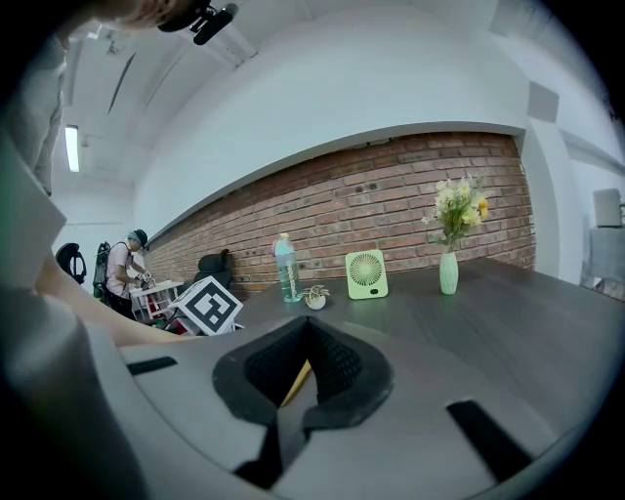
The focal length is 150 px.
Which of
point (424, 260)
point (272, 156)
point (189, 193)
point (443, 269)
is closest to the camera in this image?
point (443, 269)

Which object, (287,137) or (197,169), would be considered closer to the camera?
(287,137)

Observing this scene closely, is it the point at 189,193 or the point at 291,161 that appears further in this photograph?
the point at 189,193

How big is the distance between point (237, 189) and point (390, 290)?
1.108m

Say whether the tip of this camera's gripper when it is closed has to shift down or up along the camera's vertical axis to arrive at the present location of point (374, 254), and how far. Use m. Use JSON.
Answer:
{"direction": "up", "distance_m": 0.028}

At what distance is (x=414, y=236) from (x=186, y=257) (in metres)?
2.001

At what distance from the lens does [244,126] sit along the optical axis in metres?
0.750

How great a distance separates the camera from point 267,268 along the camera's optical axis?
93.1 cm

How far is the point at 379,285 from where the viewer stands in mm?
461

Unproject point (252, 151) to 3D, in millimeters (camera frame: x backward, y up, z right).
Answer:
(-741, 558, -346)

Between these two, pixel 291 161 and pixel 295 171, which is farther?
pixel 295 171

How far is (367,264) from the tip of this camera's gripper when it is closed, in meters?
0.432

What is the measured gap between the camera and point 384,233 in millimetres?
675

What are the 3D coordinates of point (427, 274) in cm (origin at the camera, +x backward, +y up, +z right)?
(-53.0, -11.9, 49.4)

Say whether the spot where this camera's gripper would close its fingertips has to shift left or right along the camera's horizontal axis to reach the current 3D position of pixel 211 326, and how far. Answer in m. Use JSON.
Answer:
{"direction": "left", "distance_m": 0.120}

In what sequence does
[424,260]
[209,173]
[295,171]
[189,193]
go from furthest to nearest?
[189,193] > [209,173] > [295,171] > [424,260]

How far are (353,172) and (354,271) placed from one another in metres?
0.515

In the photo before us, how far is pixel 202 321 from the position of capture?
0.149 metres

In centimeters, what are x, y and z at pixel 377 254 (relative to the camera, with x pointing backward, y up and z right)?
(-48.5, -2.5, 22.8)

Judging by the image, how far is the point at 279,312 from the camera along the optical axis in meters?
0.479

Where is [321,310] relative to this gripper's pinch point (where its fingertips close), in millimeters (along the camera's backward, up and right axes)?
(-349, -152, 40)

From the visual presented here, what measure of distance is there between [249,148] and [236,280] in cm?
91.8

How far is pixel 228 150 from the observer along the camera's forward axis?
0.809 meters

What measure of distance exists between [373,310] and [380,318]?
0.049 meters

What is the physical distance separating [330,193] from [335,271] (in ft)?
1.366

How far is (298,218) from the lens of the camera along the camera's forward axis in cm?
82.4

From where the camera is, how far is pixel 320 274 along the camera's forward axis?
80.8 cm
